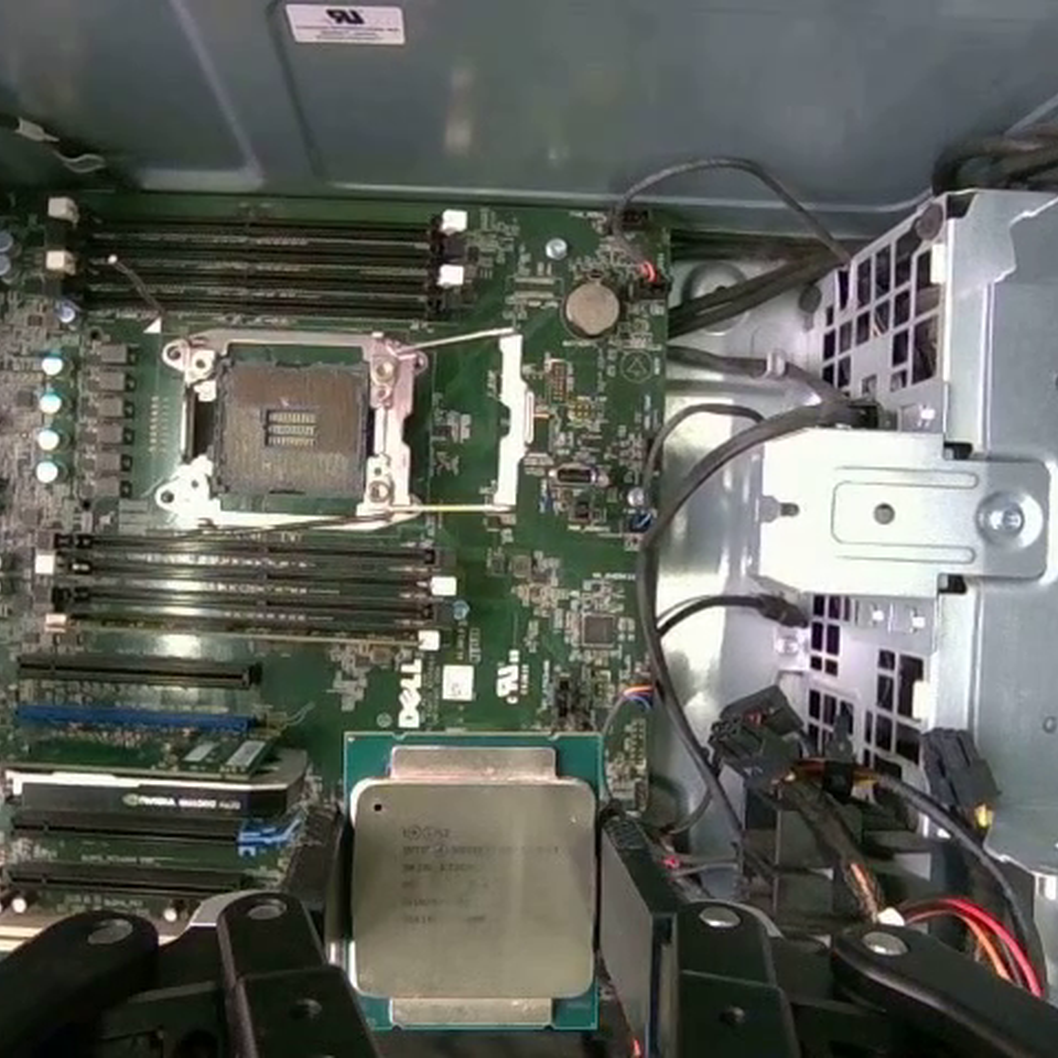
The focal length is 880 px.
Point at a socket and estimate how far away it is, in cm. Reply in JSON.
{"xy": [294, 419], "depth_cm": 33.7}
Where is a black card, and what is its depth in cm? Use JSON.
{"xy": [142, 807], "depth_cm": 27.1}
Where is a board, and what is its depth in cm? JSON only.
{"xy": [560, 598], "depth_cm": 33.7}
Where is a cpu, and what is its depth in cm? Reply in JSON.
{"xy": [472, 893], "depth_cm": 15.1}
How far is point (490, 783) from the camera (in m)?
0.15
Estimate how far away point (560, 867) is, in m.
0.15
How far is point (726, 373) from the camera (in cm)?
35.2
